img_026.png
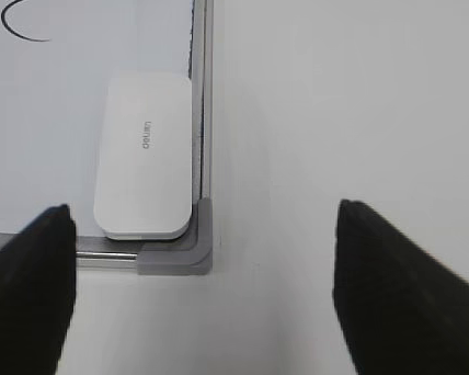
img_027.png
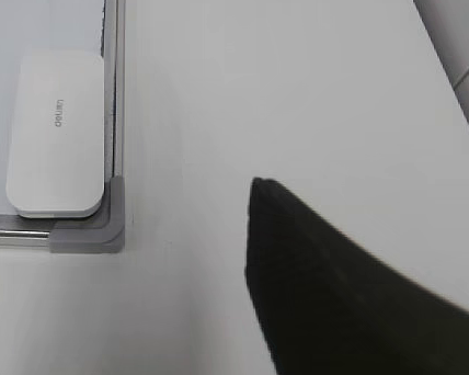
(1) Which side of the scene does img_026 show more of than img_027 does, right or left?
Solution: left
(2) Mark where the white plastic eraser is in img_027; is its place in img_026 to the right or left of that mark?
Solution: right
